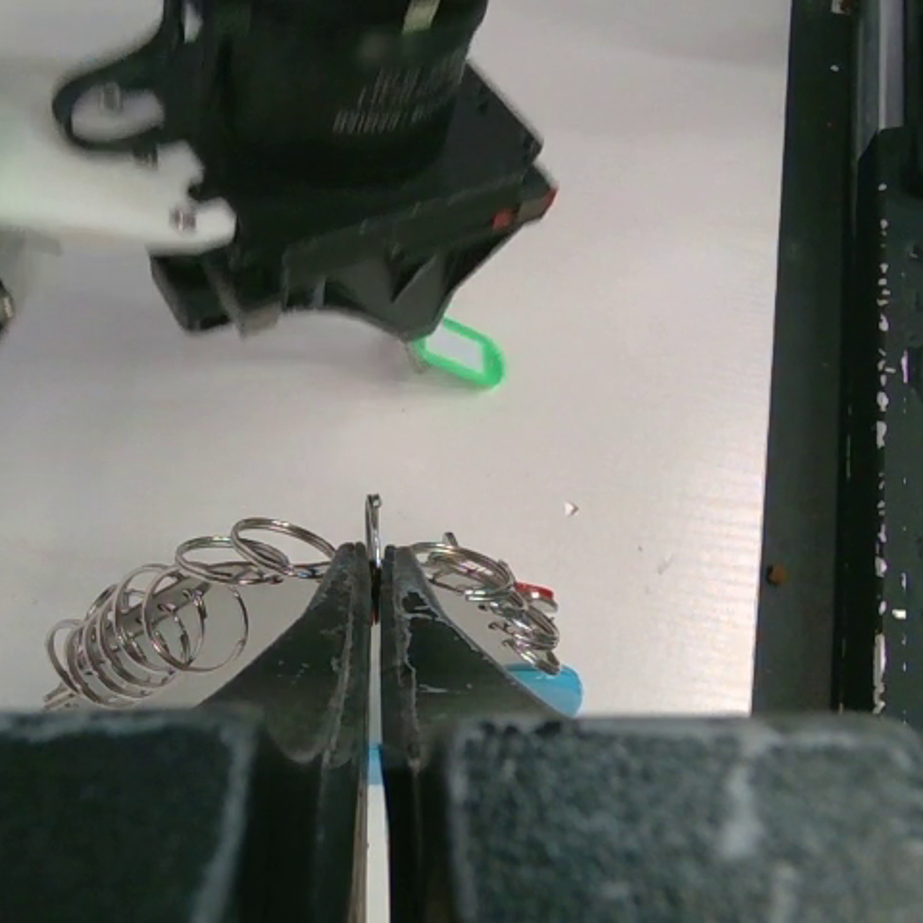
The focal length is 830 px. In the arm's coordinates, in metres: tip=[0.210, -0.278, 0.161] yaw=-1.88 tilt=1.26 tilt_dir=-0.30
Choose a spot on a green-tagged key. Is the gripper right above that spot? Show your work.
Green-tagged key: pixel (458, 350)
Spot straight below the gripper: (403, 674)
Error right in the image: about 0.023 m
Error up in the image: about 0.123 m
Image right, in the arm's axes = (cos(yaw), sin(yaw)) = (cos(-1.88), sin(-1.88)) = (-0.304, -0.953)
Image up, in the arm's axes = (-sin(yaw), cos(yaw)) = (0.953, -0.304)
Move = error right * image right + error up * image up = 0.023 * (-0.304, -0.953) + 0.123 * (0.953, -0.304) = (0.110, -0.059) m
New position = tip + move = (0.210, -0.278) + (0.110, -0.059) = (0.320, -0.337) m
Distance to move = sqrt(0.110^2 + (-0.059)^2) = 0.125 m
Lined up (within 0.02 m)? 0.125 >= 0.02, so no
